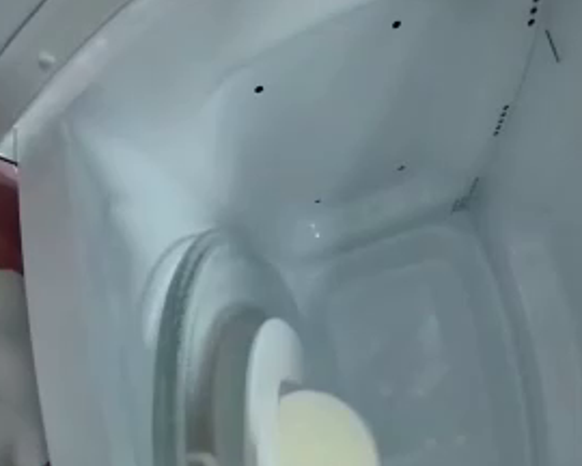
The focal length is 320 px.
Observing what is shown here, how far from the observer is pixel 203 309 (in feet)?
0.387

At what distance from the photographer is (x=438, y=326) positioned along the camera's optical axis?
0.288m

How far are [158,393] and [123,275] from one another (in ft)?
0.119

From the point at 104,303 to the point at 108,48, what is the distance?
0.252 ft

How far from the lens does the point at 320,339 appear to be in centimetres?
30.3

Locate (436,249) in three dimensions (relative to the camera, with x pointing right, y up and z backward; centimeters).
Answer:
(12.5, -0.9, -30.4)

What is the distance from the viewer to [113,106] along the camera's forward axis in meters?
0.103

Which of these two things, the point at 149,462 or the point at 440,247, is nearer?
the point at 149,462

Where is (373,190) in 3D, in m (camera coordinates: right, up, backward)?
(0.063, 0.033, -0.275)

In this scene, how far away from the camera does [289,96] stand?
158mm

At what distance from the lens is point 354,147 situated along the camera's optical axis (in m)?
0.222

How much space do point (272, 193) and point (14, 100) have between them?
16.3cm

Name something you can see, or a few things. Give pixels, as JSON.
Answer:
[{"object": "pale round food", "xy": [328, 458]}, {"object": "white plate", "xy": [270, 367]}]

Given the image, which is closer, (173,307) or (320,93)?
(173,307)

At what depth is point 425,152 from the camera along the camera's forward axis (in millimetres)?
246

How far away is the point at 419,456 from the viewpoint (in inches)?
10.11

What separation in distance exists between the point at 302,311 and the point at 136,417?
24.6cm

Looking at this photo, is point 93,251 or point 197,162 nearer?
point 93,251
